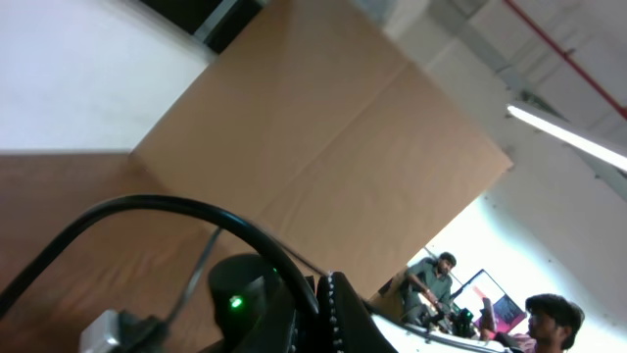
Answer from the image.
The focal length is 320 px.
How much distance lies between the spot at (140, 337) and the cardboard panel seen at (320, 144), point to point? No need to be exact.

725 mm

